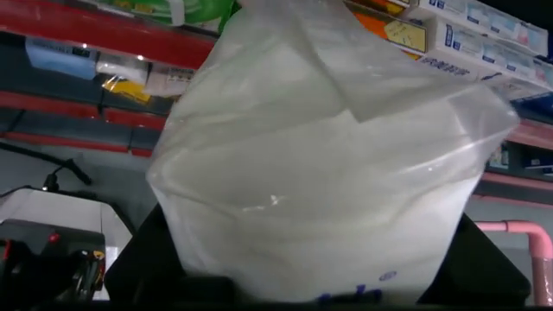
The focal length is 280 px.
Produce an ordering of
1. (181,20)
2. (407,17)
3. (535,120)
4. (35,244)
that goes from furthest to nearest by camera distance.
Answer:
1. (35,244)
2. (535,120)
3. (407,17)
4. (181,20)

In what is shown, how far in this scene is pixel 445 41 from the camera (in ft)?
1.100

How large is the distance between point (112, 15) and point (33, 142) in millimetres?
920

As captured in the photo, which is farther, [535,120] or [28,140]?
[28,140]

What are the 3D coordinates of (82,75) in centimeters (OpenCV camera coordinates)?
(-42.7, -18.0, 63.6)

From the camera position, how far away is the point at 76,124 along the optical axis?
966 millimetres

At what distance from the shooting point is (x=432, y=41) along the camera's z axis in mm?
334

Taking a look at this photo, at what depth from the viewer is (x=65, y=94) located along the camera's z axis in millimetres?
628

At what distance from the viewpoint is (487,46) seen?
0.357 m

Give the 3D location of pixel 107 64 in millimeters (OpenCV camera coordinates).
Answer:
(-363, -200, 621)

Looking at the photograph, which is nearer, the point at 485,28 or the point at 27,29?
the point at 27,29

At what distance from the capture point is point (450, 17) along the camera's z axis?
342 mm

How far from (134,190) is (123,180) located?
0.051 m

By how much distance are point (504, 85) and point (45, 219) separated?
1125 mm

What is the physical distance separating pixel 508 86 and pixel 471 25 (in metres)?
0.111

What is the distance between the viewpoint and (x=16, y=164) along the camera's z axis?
933 mm

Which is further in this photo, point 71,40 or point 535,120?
point 535,120

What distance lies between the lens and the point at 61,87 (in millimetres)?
627

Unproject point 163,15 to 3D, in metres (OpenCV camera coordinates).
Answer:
(-0.101, -0.128, 0.261)

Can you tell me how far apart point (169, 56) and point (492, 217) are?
187.3 centimetres

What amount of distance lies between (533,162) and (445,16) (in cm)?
93.8

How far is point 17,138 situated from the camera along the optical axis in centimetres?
92.2

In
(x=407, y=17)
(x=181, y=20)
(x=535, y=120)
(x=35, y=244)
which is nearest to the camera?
(x=181, y=20)
